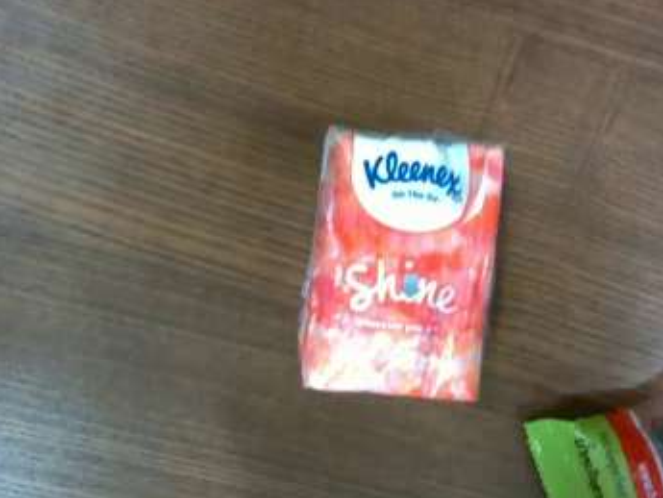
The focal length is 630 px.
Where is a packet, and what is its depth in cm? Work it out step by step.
Position in the image: (396, 289)
Edges: (384, 393), (416, 136)
Apparent size = sqrt((416 - 384)^2 + (393 - 136)^2) = 259 px
Physical size ≈ 7.3 cm
Depth = focal length * physical size / apparent size = 630 * 7.3 / 259 = 17.8 cm
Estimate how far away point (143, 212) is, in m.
0.20
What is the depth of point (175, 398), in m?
0.22
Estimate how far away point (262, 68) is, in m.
0.19
